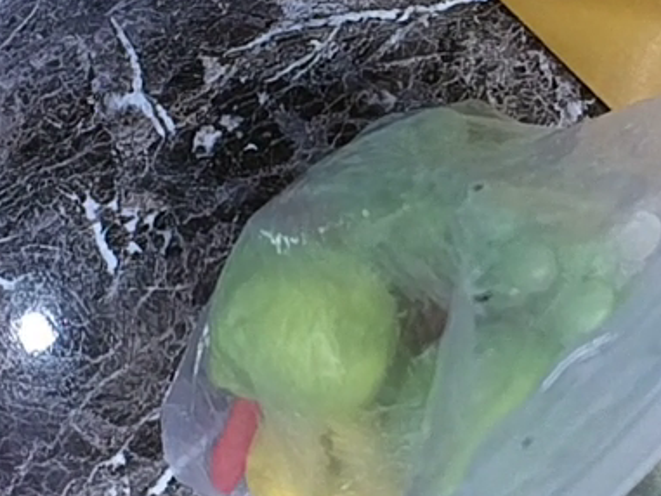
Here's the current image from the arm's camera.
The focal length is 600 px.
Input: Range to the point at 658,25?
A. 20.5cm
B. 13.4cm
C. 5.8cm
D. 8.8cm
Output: A.
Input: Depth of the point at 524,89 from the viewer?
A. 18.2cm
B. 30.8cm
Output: B.
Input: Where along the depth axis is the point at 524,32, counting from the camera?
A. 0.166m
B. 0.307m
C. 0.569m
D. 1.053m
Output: B.
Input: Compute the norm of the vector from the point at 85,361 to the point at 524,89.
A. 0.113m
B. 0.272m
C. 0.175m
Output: B.
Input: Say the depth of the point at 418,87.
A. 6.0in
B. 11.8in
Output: B.
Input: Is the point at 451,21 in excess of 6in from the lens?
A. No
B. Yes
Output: B.
